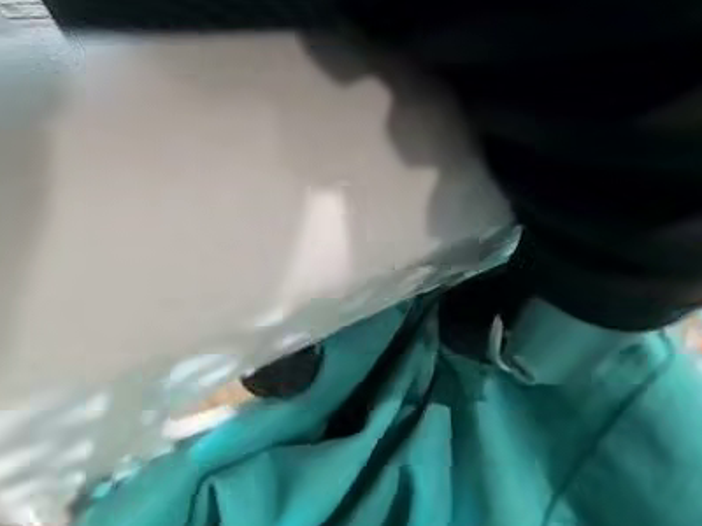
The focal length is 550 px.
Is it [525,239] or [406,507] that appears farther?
[406,507]

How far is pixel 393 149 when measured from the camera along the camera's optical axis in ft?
0.218

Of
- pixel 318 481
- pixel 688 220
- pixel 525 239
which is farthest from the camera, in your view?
pixel 318 481

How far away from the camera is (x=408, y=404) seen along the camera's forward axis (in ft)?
0.365

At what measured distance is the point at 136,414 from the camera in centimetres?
6.5

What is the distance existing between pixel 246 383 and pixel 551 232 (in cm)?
5.7

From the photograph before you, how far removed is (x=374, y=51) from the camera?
0.214 ft

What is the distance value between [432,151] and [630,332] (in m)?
0.041

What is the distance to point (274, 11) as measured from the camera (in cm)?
7.3

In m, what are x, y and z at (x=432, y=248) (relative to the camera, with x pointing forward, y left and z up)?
(0.073, -0.011, 0.002)

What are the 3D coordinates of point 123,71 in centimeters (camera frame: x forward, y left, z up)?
(5.1, 2.1, 1.8)

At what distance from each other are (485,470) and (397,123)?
3.01 inches

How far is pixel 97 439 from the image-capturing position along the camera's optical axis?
0.065 m

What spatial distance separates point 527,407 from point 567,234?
2.50 inches

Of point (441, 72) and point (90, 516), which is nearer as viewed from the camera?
point (441, 72)

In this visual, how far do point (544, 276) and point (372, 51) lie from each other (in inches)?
1.55

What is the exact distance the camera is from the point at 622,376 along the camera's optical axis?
11.9 centimetres

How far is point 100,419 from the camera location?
0.197ft

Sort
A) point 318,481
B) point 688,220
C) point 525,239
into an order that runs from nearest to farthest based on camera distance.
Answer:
point 688,220, point 525,239, point 318,481

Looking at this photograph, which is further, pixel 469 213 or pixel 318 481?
pixel 318 481

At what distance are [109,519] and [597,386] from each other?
0.336 ft

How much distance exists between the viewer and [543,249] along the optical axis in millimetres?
76

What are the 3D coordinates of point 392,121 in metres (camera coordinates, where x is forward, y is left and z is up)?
(0.066, -0.005, 0.017)
